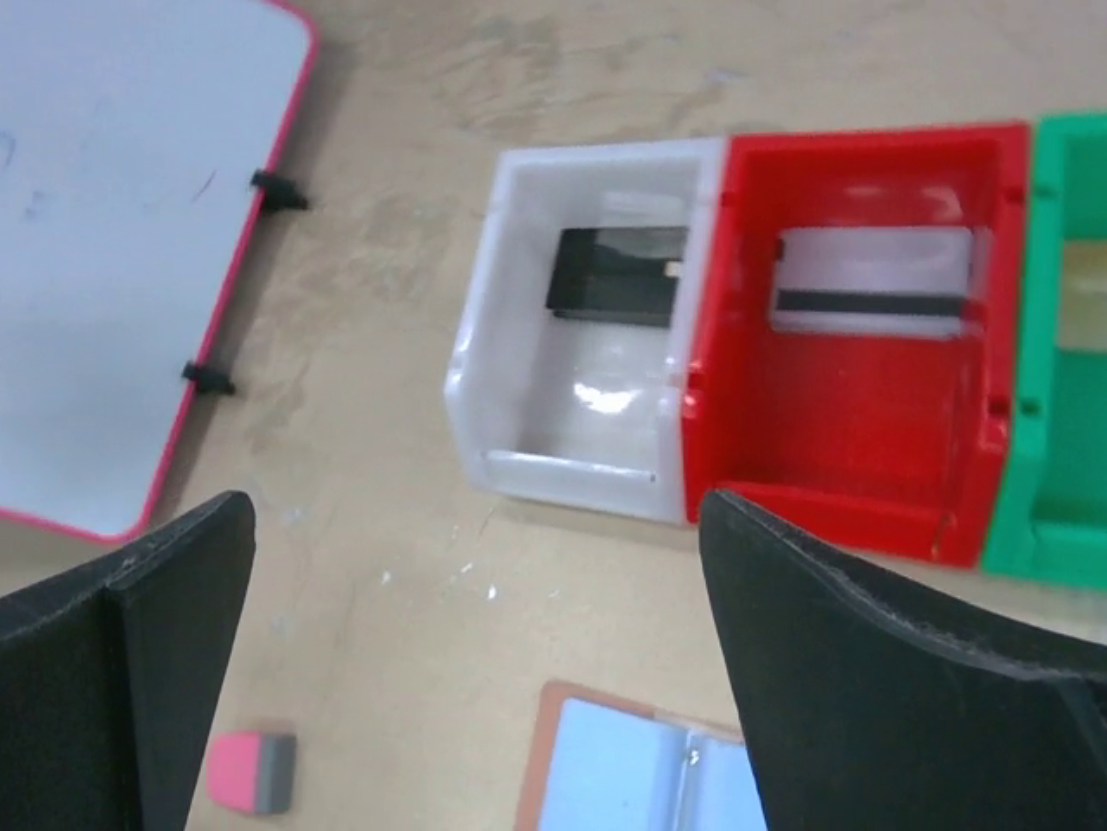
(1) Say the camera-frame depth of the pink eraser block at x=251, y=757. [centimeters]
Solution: 43.9 cm
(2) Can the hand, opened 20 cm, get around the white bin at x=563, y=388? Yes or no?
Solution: Yes
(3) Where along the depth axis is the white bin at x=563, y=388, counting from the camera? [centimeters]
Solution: 44.1 cm
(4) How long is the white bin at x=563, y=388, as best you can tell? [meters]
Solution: 0.183 m
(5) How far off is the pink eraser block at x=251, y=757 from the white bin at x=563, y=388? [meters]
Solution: 0.283 m
